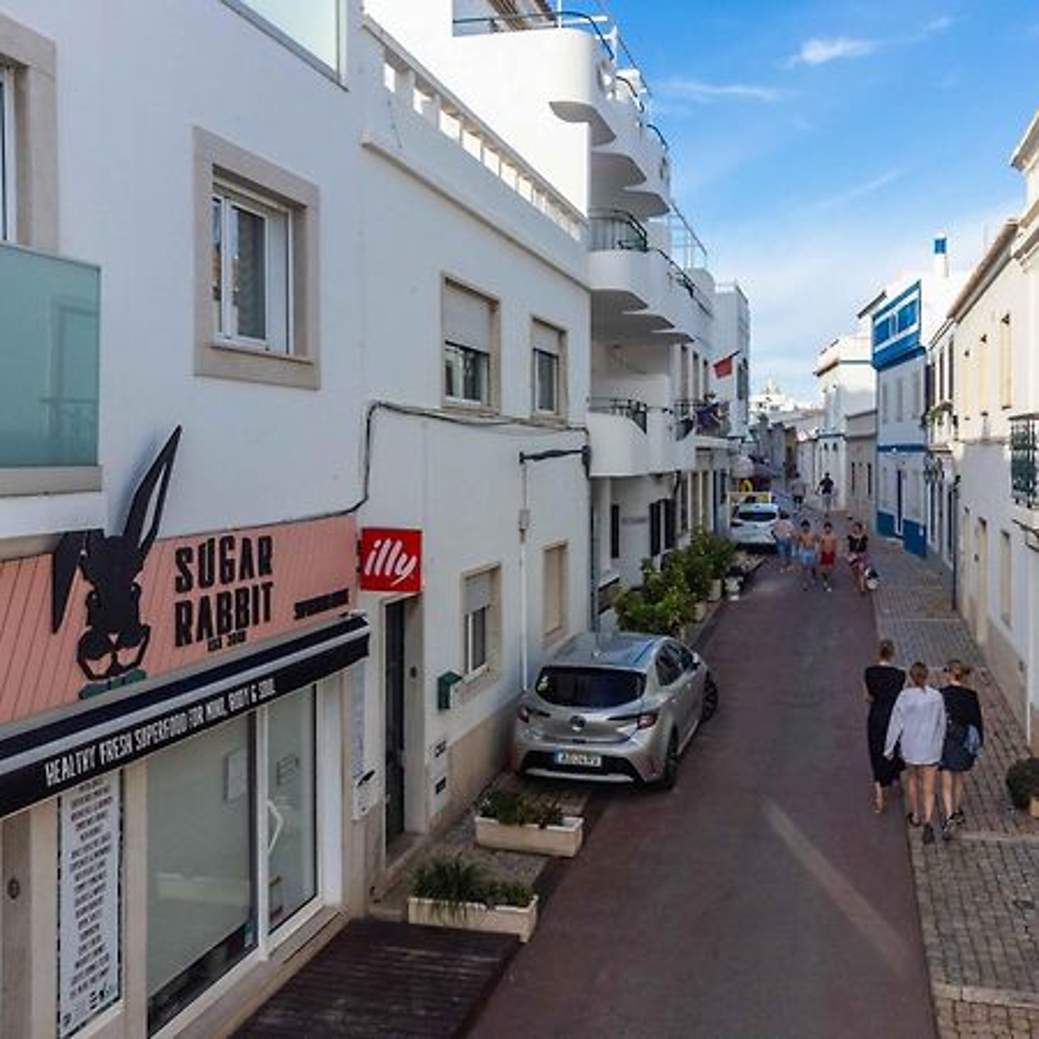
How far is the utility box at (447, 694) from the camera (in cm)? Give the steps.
Edges: (454, 671), (439, 711)
Physical size ≈ 38.7 cm
Size in pixels = √((454 − 439)² + (711 − 671)²) = 43 px
Focal length ≈ 1170 px
Depth = focal length × physical size ÷ size in pixels = 1170 × 38.7 ÷ 43 = 1053.0 cm
